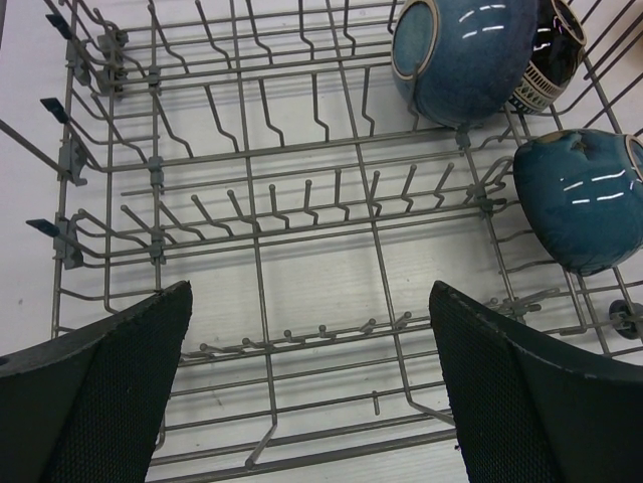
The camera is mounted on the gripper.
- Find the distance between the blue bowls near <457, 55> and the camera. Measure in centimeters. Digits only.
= 29.2
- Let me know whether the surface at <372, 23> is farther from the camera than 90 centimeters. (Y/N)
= N
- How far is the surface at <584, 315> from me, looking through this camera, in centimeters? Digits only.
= 36.8
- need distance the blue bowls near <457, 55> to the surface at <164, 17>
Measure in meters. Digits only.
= 0.354
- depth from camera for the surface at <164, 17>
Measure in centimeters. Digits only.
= 45.4
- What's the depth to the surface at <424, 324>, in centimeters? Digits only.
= 35.3
